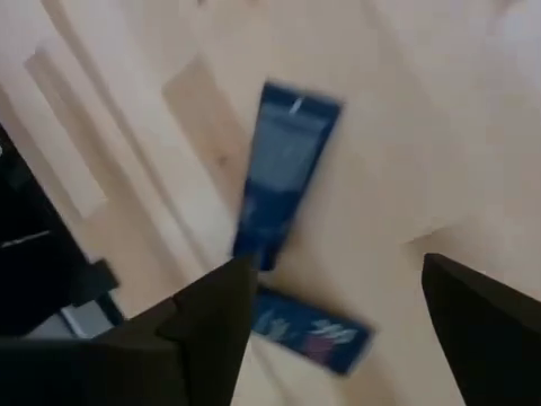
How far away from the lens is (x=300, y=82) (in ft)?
0.658

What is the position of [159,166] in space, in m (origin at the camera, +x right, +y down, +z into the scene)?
(-0.074, -0.025, 0.254)

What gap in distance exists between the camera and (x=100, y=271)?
0.303 metres

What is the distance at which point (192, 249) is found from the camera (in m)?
0.263

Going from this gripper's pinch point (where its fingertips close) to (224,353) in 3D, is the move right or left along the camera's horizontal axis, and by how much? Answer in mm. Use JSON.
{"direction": "left", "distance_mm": 31}

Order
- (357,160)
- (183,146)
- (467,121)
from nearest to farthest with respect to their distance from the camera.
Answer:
(467,121)
(357,160)
(183,146)

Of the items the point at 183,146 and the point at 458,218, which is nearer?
the point at 458,218

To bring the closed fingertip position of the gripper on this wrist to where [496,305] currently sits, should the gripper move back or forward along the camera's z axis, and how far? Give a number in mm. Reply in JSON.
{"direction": "back", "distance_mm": 41}

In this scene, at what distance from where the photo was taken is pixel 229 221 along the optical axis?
244 millimetres

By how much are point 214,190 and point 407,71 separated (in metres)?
0.135

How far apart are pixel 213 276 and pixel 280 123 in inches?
5.08

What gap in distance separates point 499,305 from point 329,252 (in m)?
0.155

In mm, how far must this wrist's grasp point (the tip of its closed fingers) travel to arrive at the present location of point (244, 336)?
35

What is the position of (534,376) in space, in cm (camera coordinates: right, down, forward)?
(4.4, 2.9, 5.6)

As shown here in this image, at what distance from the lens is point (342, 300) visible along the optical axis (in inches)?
8.94

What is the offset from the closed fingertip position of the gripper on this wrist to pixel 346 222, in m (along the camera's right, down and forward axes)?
(0.024, -0.007, 0.105)

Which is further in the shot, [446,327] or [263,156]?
[263,156]

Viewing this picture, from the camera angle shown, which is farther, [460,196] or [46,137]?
[46,137]

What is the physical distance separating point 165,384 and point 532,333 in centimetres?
5.9

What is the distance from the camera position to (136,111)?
0.249 m

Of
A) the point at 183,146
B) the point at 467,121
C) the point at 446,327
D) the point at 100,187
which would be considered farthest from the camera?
the point at 100,187

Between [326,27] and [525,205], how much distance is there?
5.38 inches

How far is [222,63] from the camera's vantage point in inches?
8.51

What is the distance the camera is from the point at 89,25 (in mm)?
246

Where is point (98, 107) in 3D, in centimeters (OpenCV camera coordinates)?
(-11.7, -6.5, 26.2)

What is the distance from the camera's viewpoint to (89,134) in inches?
10.69

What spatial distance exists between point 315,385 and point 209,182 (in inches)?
6.25
